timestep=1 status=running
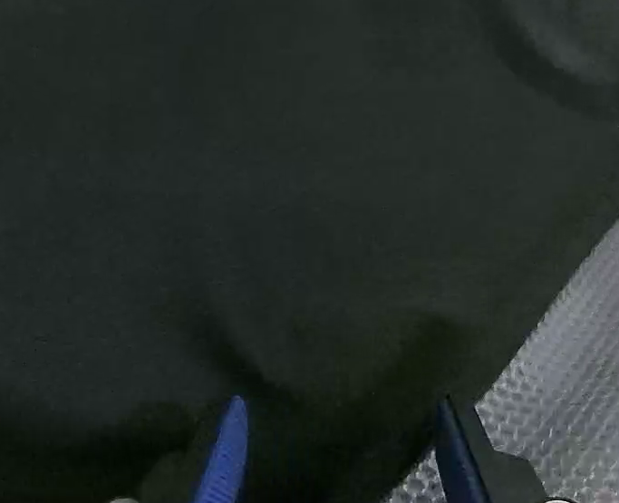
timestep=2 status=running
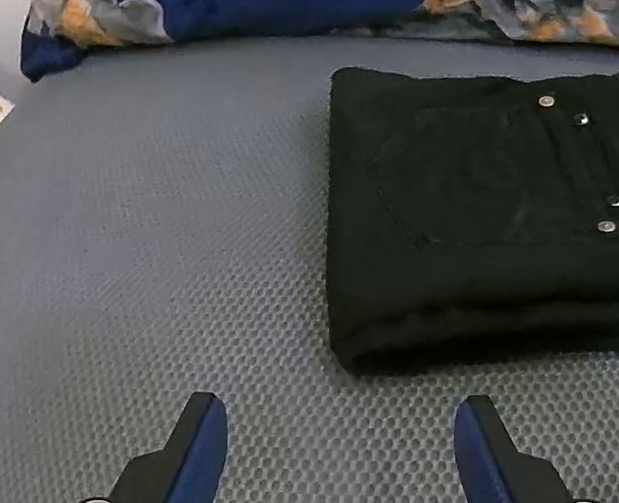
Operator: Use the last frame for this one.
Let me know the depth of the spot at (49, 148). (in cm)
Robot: 43.9 cm.
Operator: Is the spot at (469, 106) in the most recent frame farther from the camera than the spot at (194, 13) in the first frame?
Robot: Yes.
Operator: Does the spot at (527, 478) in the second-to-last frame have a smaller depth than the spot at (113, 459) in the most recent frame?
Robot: Yes.
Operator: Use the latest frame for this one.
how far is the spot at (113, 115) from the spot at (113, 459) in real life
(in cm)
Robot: 31.8 cm.
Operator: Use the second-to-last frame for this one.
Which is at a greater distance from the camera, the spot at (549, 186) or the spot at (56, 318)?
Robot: The spot at (549, 186).
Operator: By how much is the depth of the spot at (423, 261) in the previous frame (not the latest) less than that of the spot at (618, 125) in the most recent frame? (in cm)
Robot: 12.4 cm.
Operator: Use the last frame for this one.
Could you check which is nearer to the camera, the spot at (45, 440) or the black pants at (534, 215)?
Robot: The spot at (45, 440).
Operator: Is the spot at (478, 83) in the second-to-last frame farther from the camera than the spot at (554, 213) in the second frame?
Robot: No.
